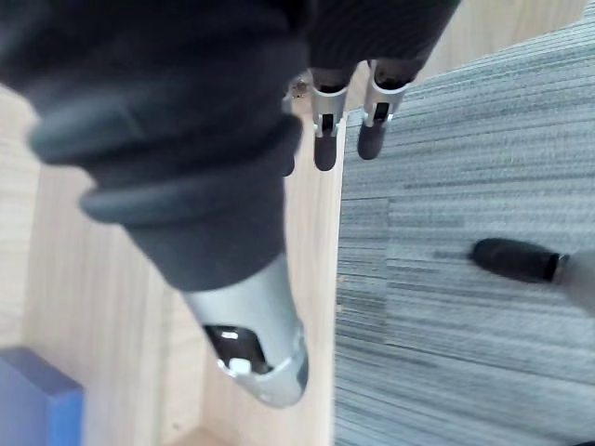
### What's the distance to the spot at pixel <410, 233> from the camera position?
It's roughly 600 millimetres from the lens.

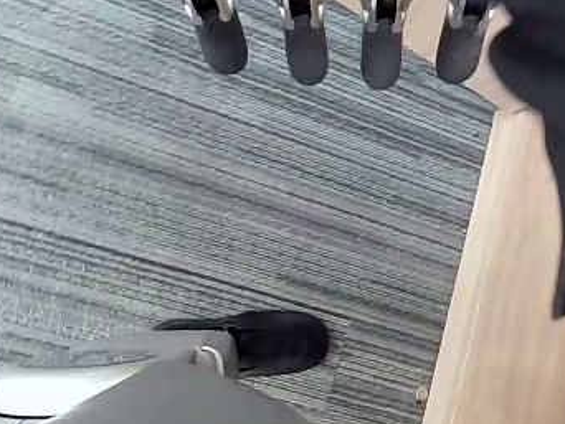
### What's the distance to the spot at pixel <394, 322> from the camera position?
It's roughly 604 millimetres from the lens.

